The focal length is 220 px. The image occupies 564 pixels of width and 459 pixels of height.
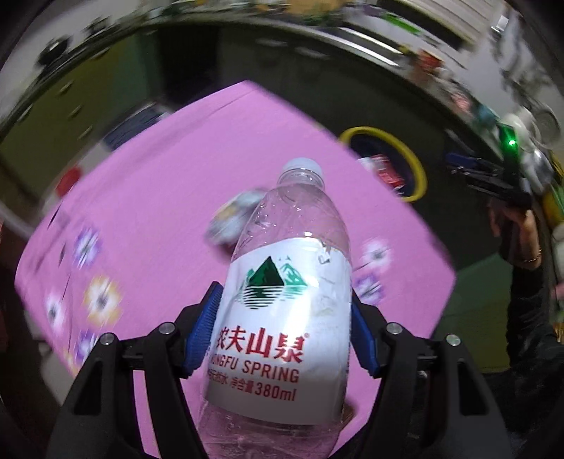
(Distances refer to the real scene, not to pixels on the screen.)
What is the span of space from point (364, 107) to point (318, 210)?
785mm

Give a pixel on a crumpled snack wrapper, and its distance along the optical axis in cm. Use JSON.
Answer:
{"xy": [233, 219], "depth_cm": 23.5}

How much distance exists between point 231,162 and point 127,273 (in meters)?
0.219

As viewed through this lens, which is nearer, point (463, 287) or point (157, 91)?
point (463, 287)

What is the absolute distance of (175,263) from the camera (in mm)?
241

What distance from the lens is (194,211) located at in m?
0.272

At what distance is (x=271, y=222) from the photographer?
107 mm

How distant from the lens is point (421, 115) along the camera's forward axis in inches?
21.77

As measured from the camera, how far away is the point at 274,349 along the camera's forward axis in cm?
7.0

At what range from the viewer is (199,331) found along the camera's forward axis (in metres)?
0.080

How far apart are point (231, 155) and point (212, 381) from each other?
30.8 centimetres

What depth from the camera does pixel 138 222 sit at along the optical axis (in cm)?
25.3

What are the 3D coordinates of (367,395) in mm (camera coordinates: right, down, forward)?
(113, 209, 202)

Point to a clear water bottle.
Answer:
(282, 318)

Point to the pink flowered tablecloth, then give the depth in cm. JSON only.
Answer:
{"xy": [169, 198], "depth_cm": 27.4}

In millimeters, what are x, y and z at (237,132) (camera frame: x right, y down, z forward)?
(-72, -169, 337)

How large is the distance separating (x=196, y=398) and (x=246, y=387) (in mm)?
194

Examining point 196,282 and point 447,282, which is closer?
point 196,282

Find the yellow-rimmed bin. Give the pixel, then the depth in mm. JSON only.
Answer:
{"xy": [416, 166], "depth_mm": 467}

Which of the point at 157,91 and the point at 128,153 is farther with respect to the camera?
the point at 157,91

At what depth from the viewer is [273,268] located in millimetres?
88
